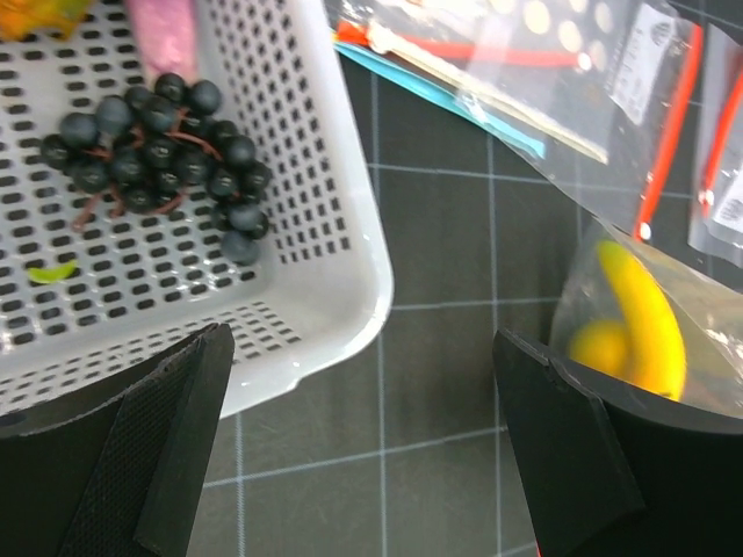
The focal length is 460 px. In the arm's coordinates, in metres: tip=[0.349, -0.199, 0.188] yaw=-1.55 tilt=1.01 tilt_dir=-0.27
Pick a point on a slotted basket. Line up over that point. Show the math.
Slotted basket: at (305, 308)
Spot straight below the gripper: (293, 329)
Gap right in the image ≈ 0.013 m
Gap up in the image ≈ 0.011 m
Image right, in the arm's axes = (cos(yaw), sin(yaw)) = (cos(-1.55), sin(-1.55)) = (0.021, -1.000)
Image up, in the arm's axes = (-sin(yaw), cos(yaw)) = (1.000, 0.021)
Move = gap right × image right + gap up × image up = 0.013 × (0.021, -1.000) + 0.011 × (1.000, 0.021) = (0.011, -0.013) m
New position = tip + move = (0.349, -0.199) + (0.011, -0.013) = (0.360, -0.212) m
Length of the move = √(0.011² + (-0.013)²) = 0.017 m
Lined up to begin with (within 0.02 m)? 0.017 < 0.02, so yes
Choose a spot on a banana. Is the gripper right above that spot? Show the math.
Banana: at (656, 341)
Spot straight below the gripper: (293, 329)
Gap right in the image ≈ 0.279 m
Gap up in the image ≈ -0.015 m
Image right, in the arm's axes = (cos(yaw), sin(yaw)) = (cos(-1.55), sin(-1.55)) = (0.021, -1.000)
Image up, in the arm's axes = (-sin(yaw), cos(yaw)) = (1.000, 0.021)
Move = gap right × image right + gap up × image up = 0.279 × (0.021, -1.000) + (-0.015) × (1.000, 0.021) = (-0.009, -0.279) m
New position = tip + move = (0.349, -0.199) + (-0.009, -0.279) = (0.340, -0.478) m
Length of the move = √((-0.009)² + (-0.279)²) = 0.279 m
Lined up (within 0.02 m)? 0.279 ≥ 0.02, so no
